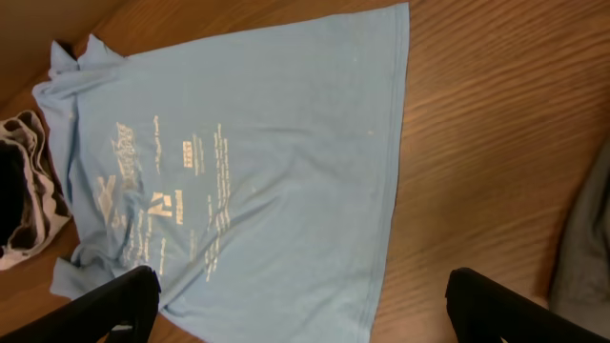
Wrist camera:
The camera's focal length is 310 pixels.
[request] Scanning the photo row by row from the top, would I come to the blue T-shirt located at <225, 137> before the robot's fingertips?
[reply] yes
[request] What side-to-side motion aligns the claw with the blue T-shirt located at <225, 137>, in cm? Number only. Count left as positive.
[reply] 11.8
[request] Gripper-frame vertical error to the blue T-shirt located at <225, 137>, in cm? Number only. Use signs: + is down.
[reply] 7.7
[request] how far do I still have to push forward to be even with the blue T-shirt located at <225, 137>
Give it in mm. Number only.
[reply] 371
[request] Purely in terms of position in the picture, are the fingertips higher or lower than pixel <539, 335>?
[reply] higher
